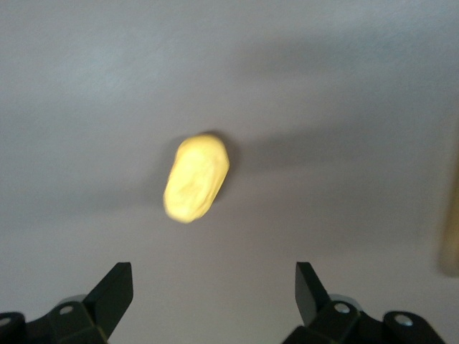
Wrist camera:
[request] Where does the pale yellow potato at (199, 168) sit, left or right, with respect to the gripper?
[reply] left
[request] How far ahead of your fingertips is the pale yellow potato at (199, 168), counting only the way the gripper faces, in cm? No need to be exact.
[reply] 12
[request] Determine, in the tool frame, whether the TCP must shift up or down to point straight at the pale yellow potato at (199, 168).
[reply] up
